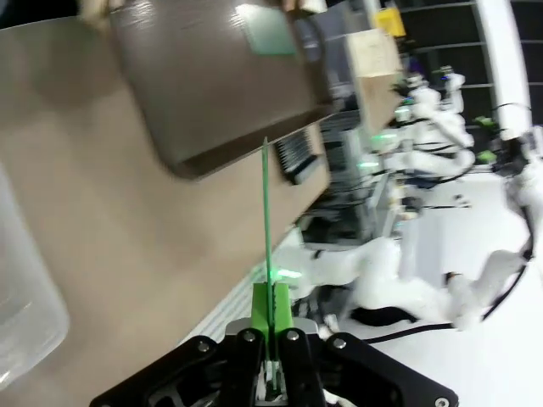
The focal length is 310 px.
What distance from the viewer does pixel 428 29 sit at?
4.808 meters

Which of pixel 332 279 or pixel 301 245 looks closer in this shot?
pixel 332 279

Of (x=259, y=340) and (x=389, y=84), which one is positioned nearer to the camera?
(x=259, y=340)

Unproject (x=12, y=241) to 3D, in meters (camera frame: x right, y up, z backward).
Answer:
(-0.331, -0.043, -0.287)

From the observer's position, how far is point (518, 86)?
4193mm

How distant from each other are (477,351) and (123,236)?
2989 millimetres

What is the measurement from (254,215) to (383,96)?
5.931 feet

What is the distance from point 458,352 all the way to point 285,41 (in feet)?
9.555

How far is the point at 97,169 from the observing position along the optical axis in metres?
0.402

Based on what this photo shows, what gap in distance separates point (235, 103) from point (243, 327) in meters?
0.299

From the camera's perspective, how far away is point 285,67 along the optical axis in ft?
1.444

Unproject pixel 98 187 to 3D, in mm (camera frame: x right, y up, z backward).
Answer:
(-257, 29, -404)

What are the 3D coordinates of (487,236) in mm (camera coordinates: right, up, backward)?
(2984, -413, -3497)

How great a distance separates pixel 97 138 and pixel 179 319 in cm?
34.9

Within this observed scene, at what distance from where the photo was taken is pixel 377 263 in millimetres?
869

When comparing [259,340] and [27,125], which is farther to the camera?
[27,125]

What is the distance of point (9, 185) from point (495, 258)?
3.667ft

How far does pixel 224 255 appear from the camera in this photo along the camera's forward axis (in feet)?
2.087

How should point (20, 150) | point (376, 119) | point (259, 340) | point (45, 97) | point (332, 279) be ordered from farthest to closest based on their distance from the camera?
1. point (376, 119)
2. point (332, 279)
3. point (45, 97)
4. point (20, 150)
5. point (259, 340)

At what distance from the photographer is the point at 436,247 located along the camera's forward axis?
6.975 ft

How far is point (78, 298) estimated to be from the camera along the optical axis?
36.8cm

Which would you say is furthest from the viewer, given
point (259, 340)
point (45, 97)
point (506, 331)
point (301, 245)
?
point (506, 331)

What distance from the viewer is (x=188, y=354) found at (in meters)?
0.096
